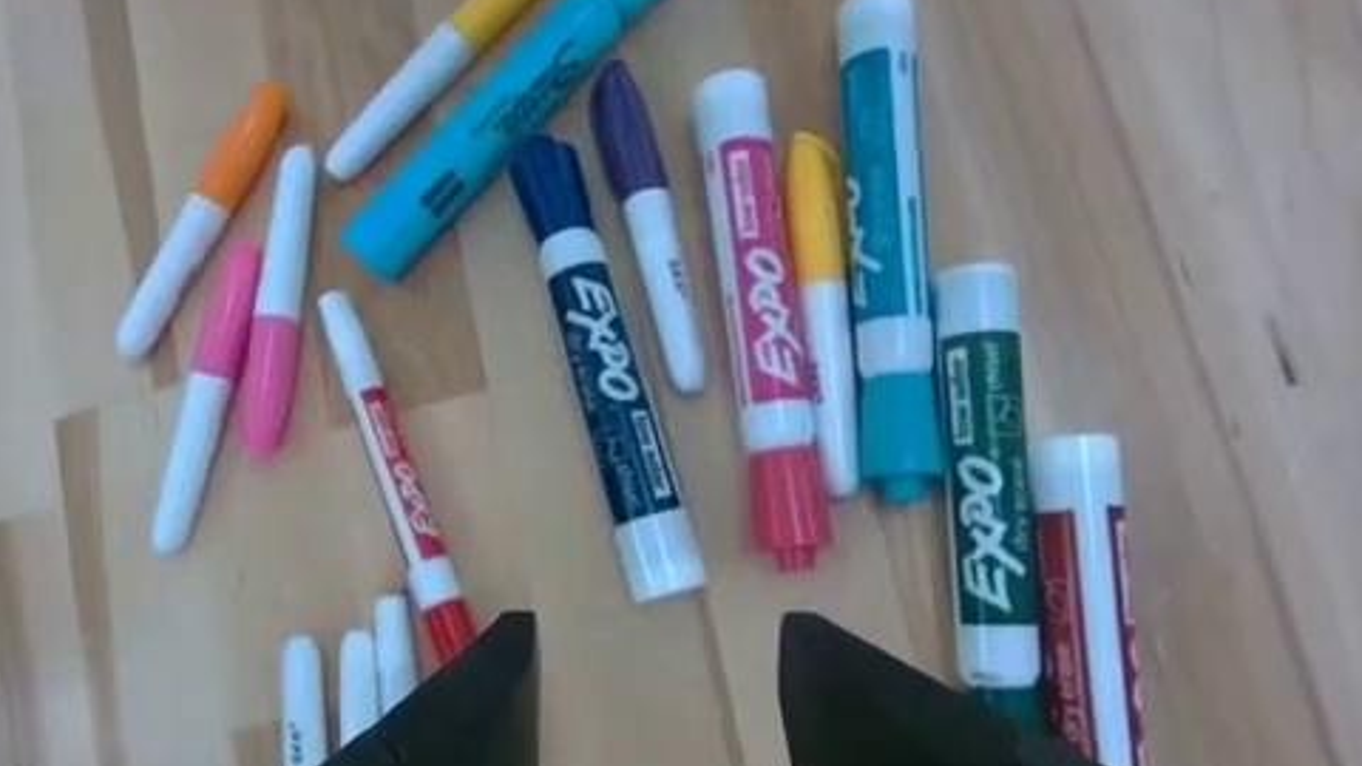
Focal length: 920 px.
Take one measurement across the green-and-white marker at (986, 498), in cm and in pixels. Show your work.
Physical size ~ 1.5 cm
Edges: (951, 501), (1027, 496)
Size in pixels = sqrt((1027 - 951)**2 + (501 - 496)**2) = 76 px
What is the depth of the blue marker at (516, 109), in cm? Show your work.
Physical size ~ 1.8 cm
Edges: (484, 80), (536, 128)
Size in pixels = sqrt((536 - 484)**2 + (128 - 80)**2) = 71 px
Depth = focal length * physical size / size in pixels = 920 * 1.8 / 71 = 23.3 cm
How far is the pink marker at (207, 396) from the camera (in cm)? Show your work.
Physical size ~ 8.9 cm
Edges: (162, 551), (252, 243)
Size in pixels = sqrt((252 - 162)**2 + (551 - 243)**2) = 321 px
Depth = focal length * physical size / size in pixels = 920 * 8.9 / 321 = 25.5 cm
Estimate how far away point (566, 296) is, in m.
0.225
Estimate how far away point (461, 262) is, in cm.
24.9
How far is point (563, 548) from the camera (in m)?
0.235
